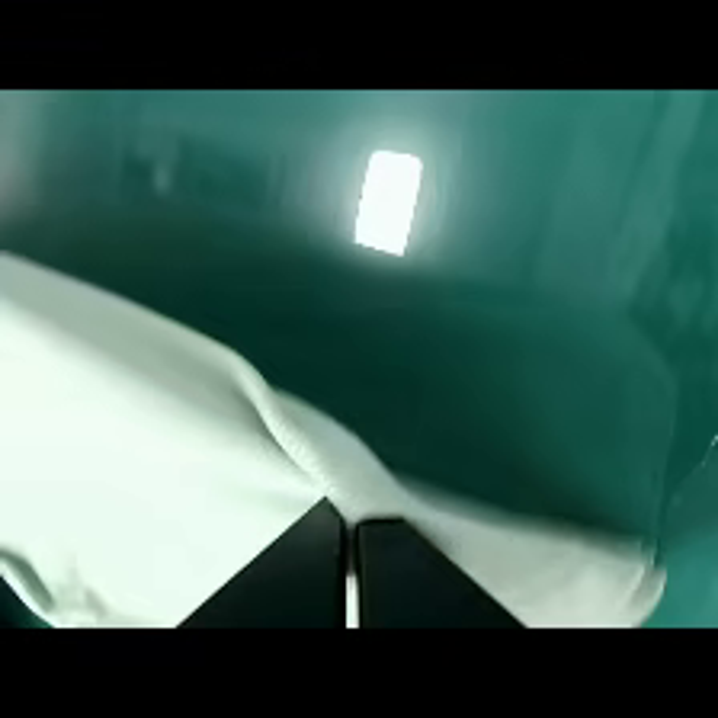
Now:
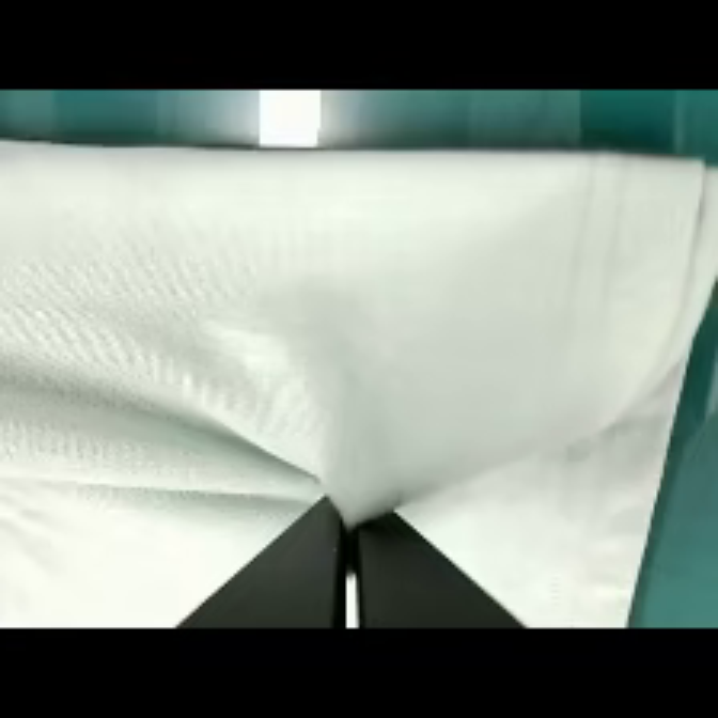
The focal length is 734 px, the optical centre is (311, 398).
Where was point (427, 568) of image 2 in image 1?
on the gripper
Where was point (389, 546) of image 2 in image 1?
on the gripper
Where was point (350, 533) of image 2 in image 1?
on the gripper
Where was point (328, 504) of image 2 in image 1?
on the gripper
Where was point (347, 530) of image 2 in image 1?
on the gripper
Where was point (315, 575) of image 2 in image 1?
on the gripper
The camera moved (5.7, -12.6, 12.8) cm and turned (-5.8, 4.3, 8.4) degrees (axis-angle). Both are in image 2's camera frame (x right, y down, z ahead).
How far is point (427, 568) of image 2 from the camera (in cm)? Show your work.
Same point in image 1: it moves with the camera, so can't triangulate
Depth ~ 12.1 cm
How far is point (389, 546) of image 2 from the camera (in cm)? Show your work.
Same point in image 1: it moves with the camera, so can't triangulate
Depth ~ 13.1 cm
